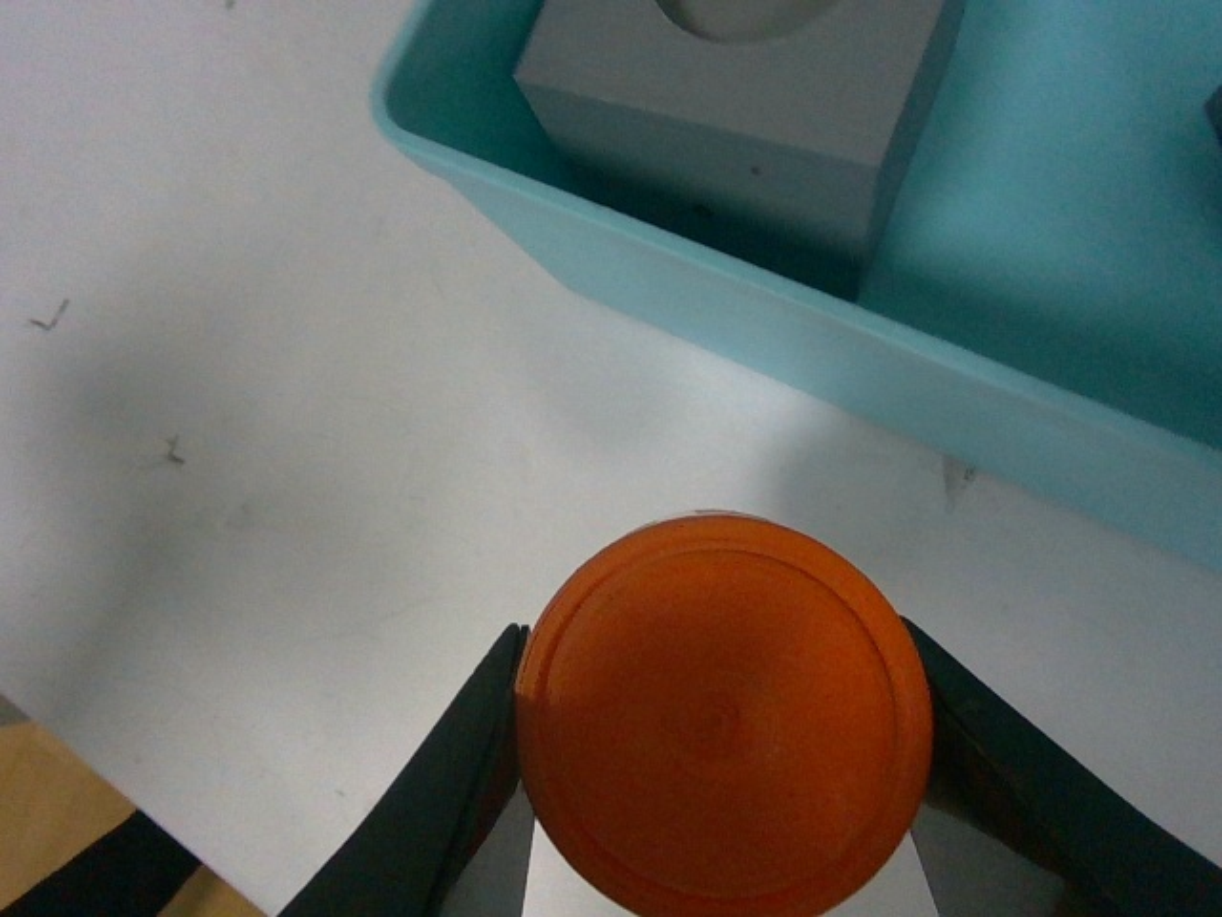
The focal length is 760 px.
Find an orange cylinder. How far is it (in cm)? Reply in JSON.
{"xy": [722, 719], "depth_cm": 8.5}
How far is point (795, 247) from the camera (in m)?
0.21
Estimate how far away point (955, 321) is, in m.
0.23
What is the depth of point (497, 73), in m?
0.19
